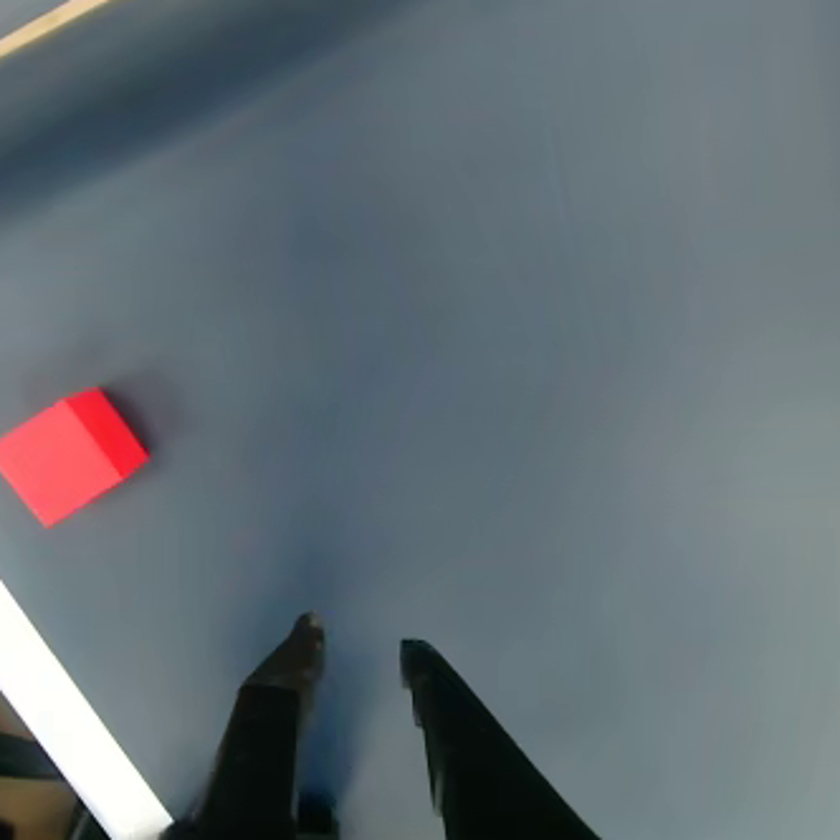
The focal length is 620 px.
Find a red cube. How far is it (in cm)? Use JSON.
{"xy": [67, 456], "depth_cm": 16.7}
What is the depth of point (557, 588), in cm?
20.4
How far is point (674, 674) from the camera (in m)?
0.21
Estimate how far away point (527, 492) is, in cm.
19.6
